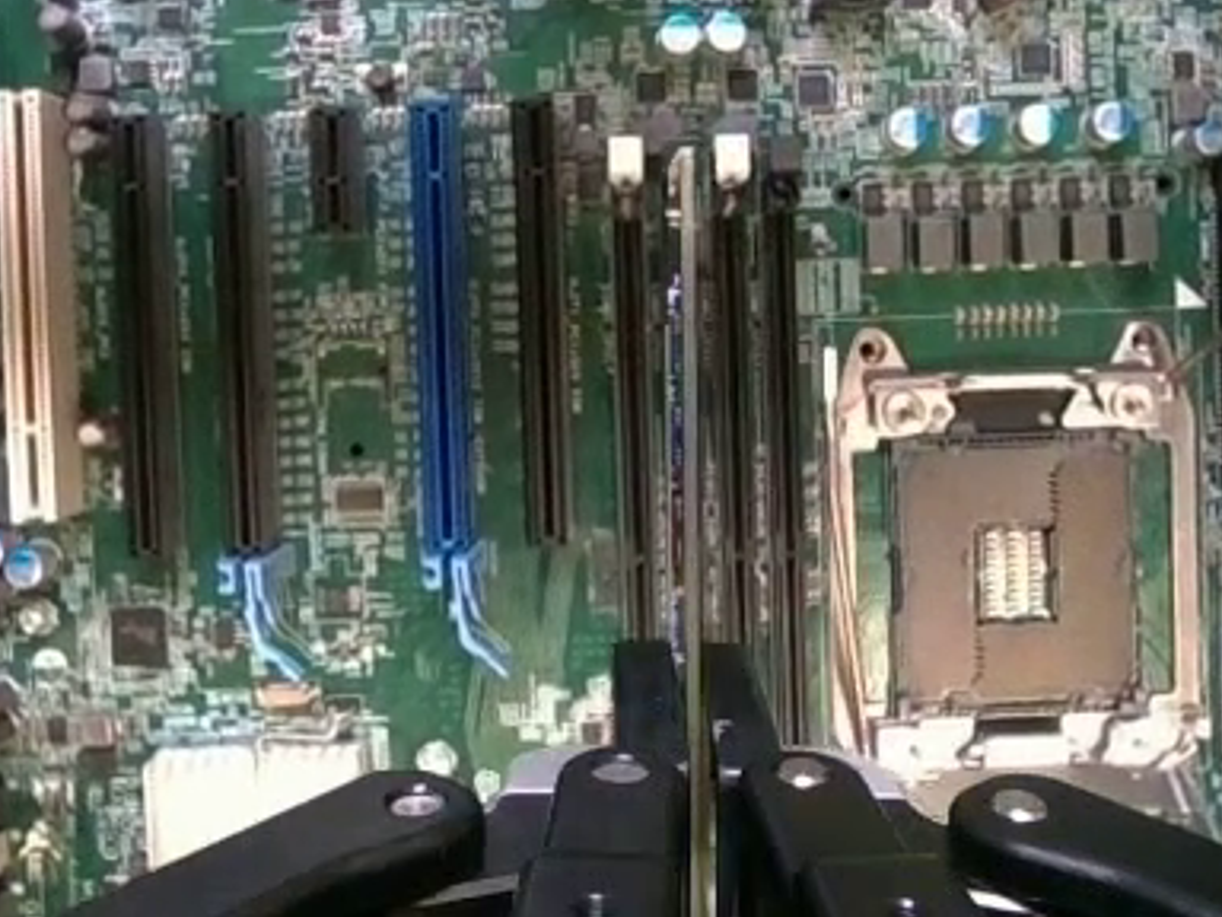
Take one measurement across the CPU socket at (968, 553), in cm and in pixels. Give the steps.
True span ≈ 7.6 cm
Edge pixels: (832, 557), (1195, 548)
Span in the image = √((1195 - 832)² + (557 - 548)²) = 363 px
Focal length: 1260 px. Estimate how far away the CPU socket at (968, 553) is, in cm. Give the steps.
Depth = focal length × true span / span in the image = 1260 × 7.6 / 363 = 26.4 cm
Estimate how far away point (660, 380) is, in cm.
25.8
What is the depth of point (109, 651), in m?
0.262
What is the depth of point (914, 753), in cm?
25.7
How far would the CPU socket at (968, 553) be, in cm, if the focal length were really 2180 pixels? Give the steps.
Depth = focal length × true span / span in the image = 2180 × 7.6 / 363 = 45.6 cm
